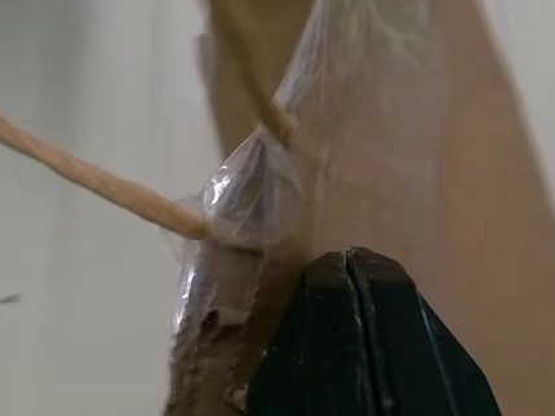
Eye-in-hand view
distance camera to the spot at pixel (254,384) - 6 centimetres
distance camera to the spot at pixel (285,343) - 7 centimetres
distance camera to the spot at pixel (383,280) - 8 centimetres
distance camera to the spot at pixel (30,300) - 19 centimetres
